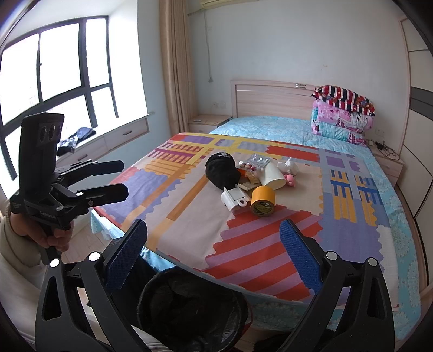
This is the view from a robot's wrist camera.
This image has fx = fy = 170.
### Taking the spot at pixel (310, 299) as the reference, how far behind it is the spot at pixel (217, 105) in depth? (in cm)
about 205.1 cm

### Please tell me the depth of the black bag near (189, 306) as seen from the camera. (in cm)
about 35.1 cm

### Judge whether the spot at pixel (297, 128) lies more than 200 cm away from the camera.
no

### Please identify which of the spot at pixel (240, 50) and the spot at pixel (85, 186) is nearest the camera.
the spot at pixel (85, 186)

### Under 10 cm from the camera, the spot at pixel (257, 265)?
no

